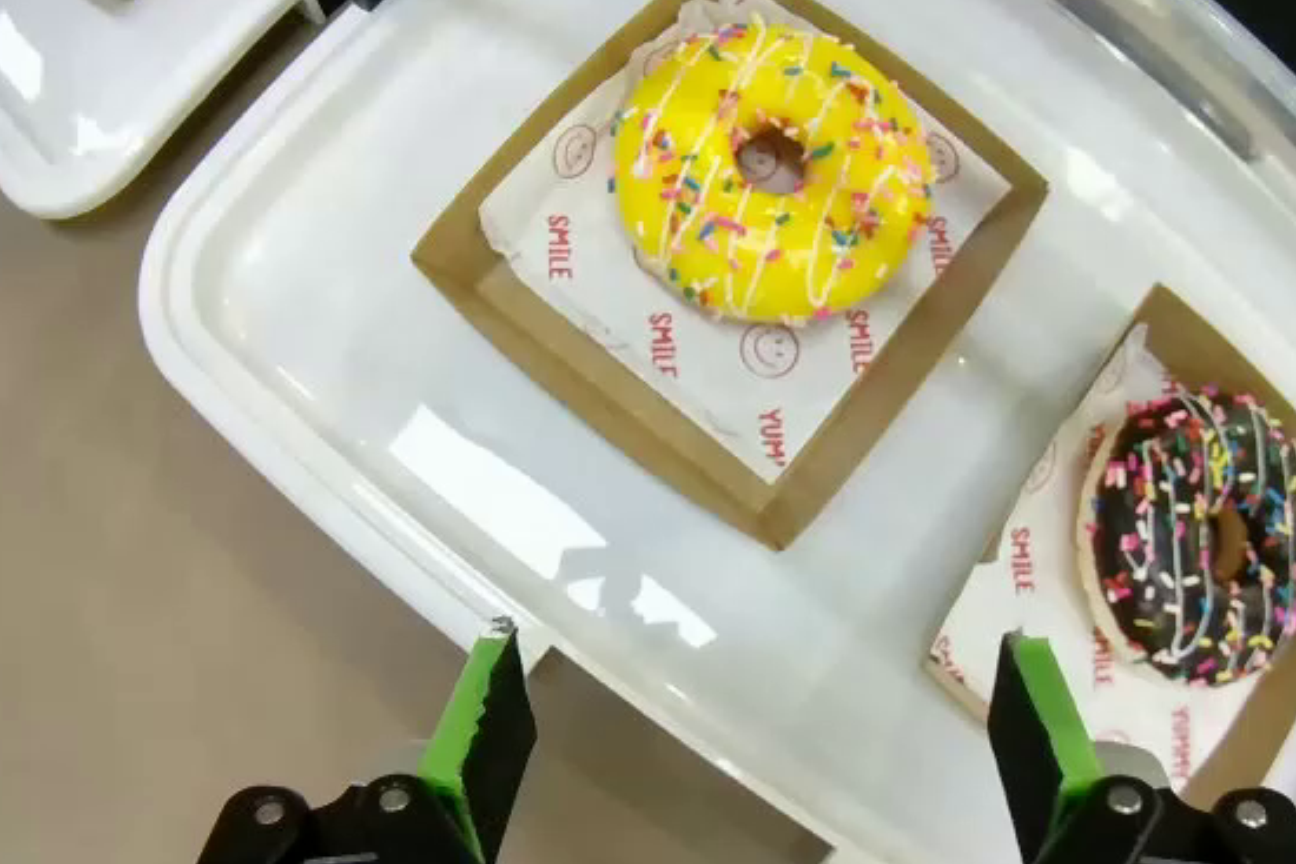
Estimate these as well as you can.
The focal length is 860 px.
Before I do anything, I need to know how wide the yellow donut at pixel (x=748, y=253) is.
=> 9.2 centimetres
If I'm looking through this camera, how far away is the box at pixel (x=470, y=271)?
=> 24.2 centimetres
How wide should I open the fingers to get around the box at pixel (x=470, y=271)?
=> 13.6 centimetres
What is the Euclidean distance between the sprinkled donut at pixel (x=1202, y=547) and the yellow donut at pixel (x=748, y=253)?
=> 15.8 centimetres
